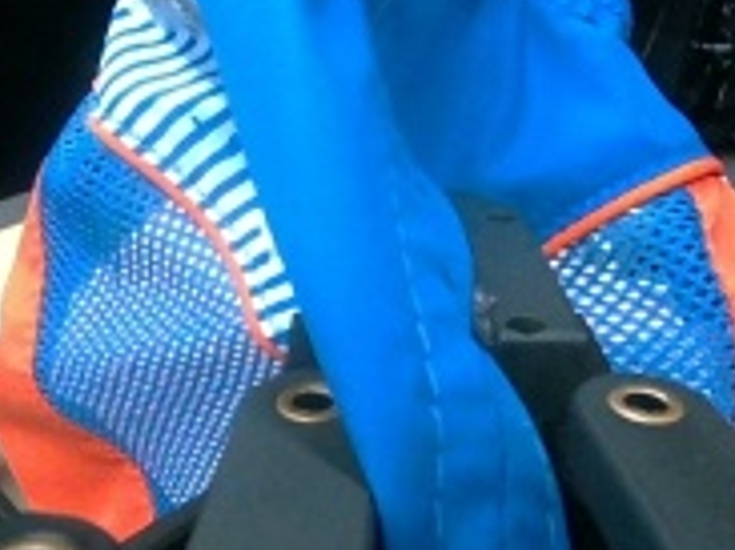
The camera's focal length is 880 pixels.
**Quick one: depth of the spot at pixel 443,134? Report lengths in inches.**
Approximately 5.3 in.

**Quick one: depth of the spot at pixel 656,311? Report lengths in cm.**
Approximately 12.8 cm.

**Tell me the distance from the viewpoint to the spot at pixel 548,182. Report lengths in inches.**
Approximately 5.5 in.

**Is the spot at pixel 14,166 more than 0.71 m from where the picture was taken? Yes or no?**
Yes.

